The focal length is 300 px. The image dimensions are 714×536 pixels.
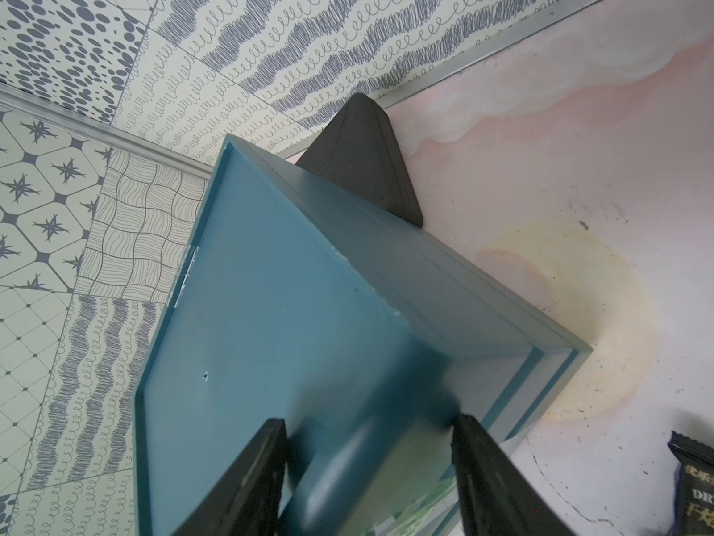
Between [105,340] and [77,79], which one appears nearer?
[77,79]

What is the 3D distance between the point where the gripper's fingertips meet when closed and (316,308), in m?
0.041

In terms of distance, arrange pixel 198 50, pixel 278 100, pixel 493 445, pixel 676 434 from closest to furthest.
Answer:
pixel 493 445
pixel 676 434
pixel 198 50
pixel 278 100

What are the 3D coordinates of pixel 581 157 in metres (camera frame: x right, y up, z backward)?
(0.187, 0.085, -0.242)

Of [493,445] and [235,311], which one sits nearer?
[493,445]

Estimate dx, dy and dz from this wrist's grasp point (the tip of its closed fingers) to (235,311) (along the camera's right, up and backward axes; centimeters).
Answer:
(-6.0, 3.0, -4.7)

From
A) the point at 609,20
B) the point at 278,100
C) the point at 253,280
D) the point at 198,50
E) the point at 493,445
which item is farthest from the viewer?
the point at 278,100

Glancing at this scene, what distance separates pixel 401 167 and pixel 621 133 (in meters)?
0.200

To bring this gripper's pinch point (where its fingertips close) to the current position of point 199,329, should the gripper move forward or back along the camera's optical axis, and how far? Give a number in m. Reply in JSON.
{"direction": "forward", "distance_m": 0.077}

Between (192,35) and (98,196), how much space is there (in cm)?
46.5

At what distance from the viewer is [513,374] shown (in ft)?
0.354

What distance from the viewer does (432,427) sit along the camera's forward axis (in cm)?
8.3

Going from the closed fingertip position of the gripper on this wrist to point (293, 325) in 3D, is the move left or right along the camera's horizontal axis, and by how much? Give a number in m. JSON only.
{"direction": "left", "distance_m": 0.025}

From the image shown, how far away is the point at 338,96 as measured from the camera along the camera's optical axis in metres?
0.471

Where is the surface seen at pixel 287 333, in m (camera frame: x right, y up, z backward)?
(-0.024, -0.021, -0.106)

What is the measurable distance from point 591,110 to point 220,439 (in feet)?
1.105

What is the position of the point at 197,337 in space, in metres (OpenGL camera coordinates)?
(-0.091, -0.036, -0.174)

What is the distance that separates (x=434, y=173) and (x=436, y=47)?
0.152 meters

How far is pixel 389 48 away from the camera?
375mm

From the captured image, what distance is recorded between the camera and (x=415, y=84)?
0.399 metres

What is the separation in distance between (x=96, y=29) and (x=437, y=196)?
0.502 m

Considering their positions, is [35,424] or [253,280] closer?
[253,280]

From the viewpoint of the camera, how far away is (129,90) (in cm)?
53.0

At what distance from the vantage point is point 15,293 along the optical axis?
58.8 centimetres

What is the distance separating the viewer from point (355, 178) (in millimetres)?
348

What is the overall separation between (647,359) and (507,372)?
172 mm

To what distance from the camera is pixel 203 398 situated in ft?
0.499
